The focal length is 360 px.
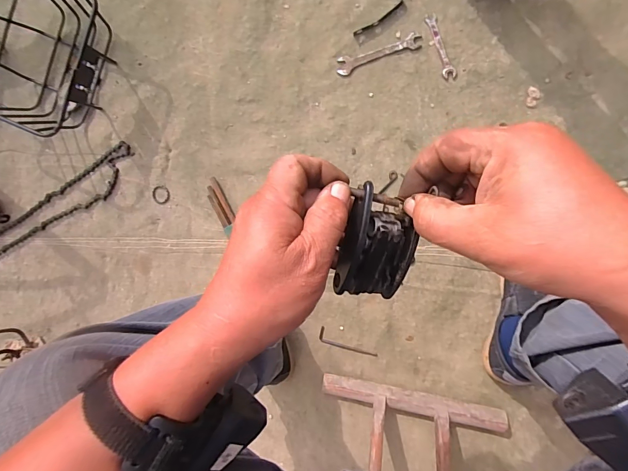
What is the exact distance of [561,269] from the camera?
0.555 ft

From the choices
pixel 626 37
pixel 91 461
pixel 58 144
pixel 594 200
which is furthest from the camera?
pixel 58 144

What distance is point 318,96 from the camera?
665mm

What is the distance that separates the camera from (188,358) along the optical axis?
205mm

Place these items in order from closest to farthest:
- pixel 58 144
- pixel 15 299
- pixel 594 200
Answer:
1. pixel 594 200
2. pixel 58 144
3. pixel 15 299

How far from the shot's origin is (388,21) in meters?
0.633

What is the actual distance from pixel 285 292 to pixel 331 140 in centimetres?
50.6

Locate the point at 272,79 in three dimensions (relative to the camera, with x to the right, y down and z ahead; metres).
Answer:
(-0.078, -0.294, 0.667)

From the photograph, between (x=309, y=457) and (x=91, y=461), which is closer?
(x=91, y=461)

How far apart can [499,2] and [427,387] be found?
27.16 inches

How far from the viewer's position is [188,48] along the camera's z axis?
0.663 meters

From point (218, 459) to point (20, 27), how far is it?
818 millimetres

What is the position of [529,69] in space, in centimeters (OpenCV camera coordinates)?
(36.3, -28.2, 61.9)

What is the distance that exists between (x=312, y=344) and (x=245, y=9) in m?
0.639

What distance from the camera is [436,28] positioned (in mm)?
626

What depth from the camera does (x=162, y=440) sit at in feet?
0.676

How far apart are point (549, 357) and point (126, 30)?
0.869m

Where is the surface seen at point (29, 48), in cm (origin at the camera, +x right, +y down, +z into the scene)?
(-55.8, -36.8, 67.3)

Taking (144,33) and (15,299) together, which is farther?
(15,299)

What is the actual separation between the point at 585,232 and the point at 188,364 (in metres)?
0.207

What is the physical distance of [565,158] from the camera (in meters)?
0.174

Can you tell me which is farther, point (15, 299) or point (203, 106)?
point (15, 299)

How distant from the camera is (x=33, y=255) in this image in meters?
0.740
